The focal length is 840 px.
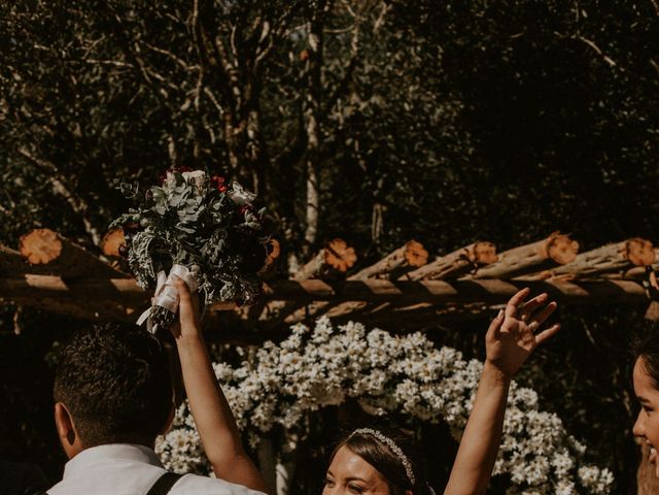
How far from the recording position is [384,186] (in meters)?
9.85

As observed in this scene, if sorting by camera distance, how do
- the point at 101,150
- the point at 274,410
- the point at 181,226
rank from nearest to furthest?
the point at 181,226 → the point at 274,410 → the point at 101,150

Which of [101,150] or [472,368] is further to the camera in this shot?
[101,150]

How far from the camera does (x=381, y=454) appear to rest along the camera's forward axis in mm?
2963

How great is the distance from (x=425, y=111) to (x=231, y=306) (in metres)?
7.35

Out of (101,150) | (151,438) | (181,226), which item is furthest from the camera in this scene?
(101,150)

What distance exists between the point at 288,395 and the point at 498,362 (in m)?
3.54

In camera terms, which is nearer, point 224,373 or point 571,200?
point 224,373

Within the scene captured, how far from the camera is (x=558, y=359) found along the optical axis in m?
10.4

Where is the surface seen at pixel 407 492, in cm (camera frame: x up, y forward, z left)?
(-85, 291, -27)

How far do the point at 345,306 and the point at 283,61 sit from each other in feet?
14.6

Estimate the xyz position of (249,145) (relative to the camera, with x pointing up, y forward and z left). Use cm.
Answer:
(97, 805, 76)

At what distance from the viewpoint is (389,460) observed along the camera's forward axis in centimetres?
296

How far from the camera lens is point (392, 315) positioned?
662cm

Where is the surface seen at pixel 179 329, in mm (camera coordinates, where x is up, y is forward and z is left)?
(-217, 2227, 397)

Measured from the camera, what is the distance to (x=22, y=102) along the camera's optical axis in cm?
837

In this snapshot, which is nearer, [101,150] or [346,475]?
[346,475]

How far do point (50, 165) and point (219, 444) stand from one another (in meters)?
7.05

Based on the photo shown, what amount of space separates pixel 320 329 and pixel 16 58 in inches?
176

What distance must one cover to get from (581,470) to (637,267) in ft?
6.12

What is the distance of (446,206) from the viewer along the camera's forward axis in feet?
32.1

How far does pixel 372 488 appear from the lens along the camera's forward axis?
2863 mm

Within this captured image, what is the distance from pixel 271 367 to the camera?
18.1 ft
